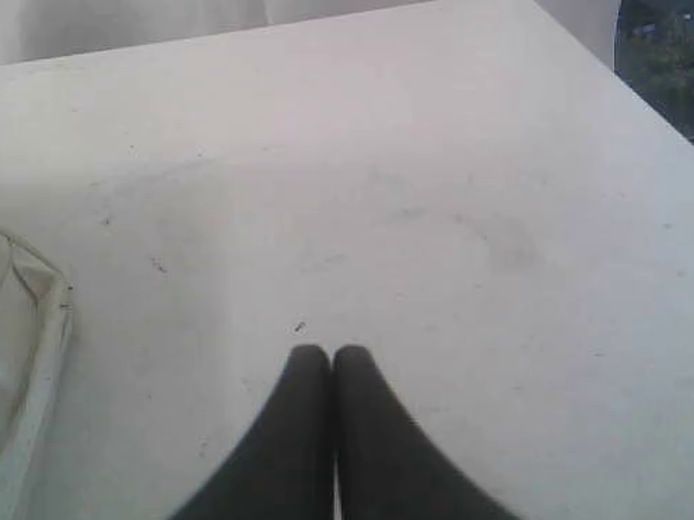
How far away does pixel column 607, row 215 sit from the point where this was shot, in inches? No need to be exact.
Estimated at 16 in.

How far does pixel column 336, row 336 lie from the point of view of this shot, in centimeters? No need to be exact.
The depth is 36 cm.

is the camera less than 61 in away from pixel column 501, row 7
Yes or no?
Yes

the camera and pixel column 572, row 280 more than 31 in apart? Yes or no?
No

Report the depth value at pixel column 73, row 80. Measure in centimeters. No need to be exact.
65 cm.

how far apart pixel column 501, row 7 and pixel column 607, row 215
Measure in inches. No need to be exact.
Best guess: 14 in.

